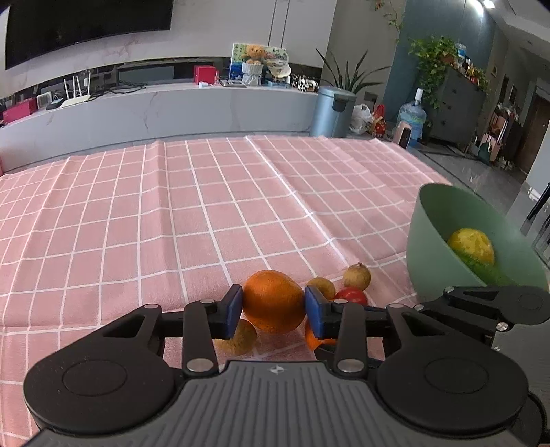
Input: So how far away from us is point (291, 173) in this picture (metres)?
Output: 0.385m
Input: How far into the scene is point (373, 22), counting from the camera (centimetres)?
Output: 152.8cm
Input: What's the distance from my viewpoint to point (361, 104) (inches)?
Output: 82.5in
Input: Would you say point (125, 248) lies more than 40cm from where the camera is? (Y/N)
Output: N
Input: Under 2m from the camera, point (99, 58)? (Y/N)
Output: Y
